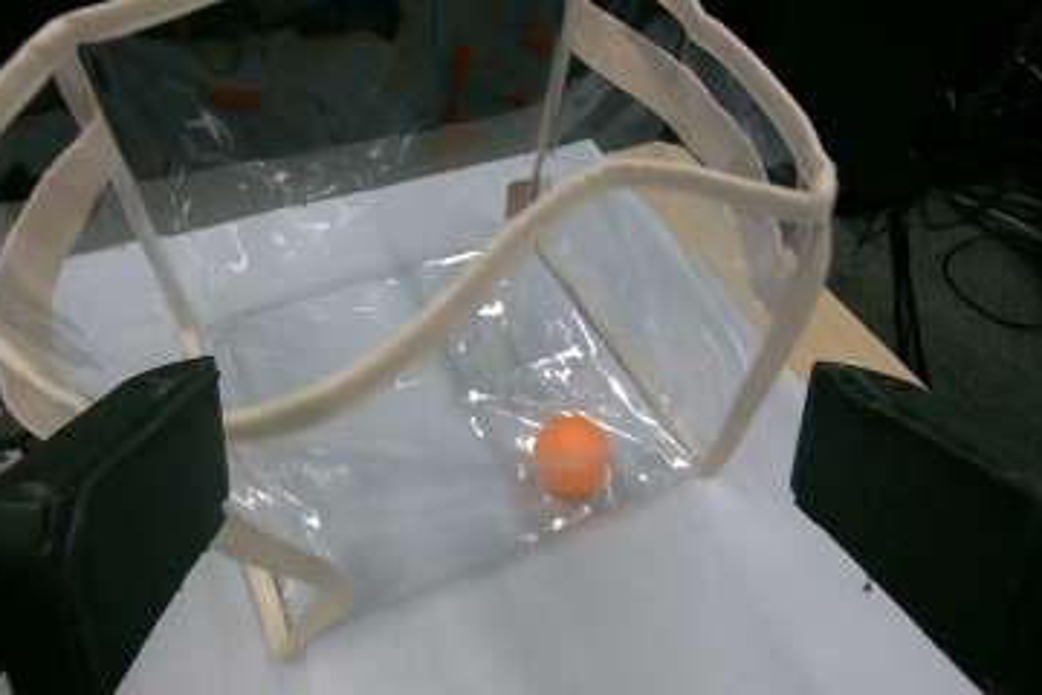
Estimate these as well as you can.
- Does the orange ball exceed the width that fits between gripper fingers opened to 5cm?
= nope
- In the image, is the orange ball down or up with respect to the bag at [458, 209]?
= down
